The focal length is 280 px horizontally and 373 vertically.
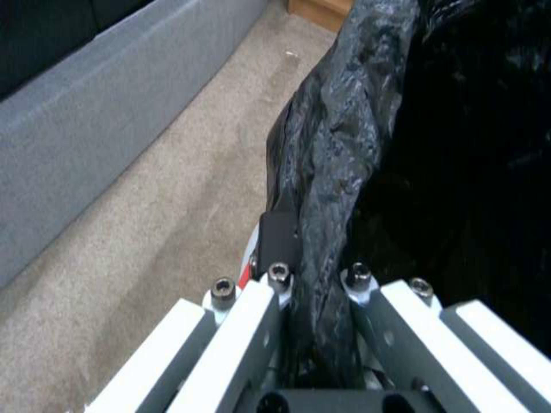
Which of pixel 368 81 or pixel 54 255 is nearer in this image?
pixel 368 81

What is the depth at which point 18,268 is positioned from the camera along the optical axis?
0.399 metres

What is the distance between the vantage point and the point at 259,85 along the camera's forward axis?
28.96 inches

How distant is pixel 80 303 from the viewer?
1.347 ft

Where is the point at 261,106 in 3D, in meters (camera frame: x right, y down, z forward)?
(-0.037, -0.186, 0.694)

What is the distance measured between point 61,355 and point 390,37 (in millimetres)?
476

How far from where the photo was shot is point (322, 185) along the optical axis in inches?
4.04

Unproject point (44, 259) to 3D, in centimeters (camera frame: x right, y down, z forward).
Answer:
(-36.3, 6.2, 43.0)

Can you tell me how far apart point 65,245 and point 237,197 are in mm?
292

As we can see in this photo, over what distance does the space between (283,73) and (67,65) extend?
20.54 inches

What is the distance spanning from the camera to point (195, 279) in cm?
45.8

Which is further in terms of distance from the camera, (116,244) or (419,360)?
(116,244)

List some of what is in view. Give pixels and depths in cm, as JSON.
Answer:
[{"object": "black bag", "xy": [338, 143], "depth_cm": 10.7}]

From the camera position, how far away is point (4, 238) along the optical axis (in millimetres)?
365

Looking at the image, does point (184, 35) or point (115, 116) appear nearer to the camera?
point (115, 116)

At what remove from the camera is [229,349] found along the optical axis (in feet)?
0.230

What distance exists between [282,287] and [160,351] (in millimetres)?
42

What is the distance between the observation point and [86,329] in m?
0.396
